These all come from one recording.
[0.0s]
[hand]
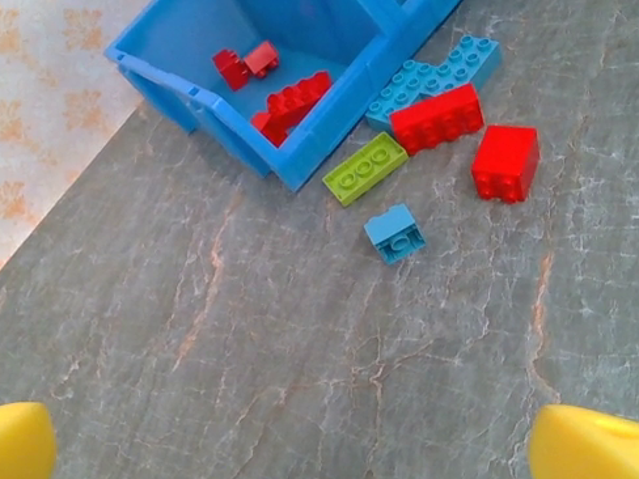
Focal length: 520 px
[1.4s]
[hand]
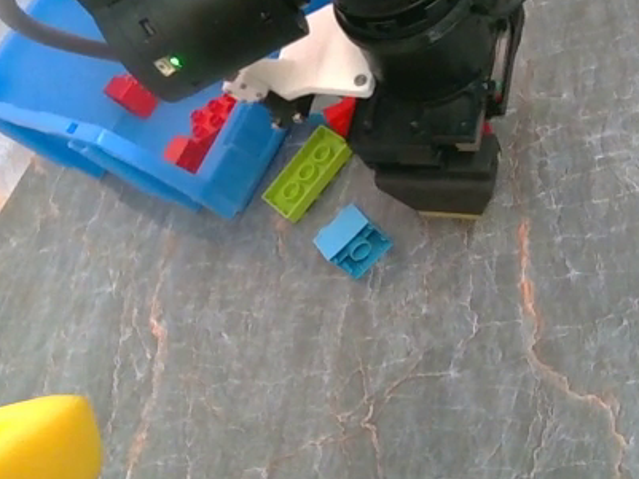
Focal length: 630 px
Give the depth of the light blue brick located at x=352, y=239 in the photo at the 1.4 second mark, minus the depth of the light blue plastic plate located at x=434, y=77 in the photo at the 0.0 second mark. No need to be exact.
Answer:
-6 cm
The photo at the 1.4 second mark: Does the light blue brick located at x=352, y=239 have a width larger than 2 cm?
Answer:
yes
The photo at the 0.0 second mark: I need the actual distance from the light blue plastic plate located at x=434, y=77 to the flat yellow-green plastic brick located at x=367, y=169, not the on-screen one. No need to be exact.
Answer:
~9 cm
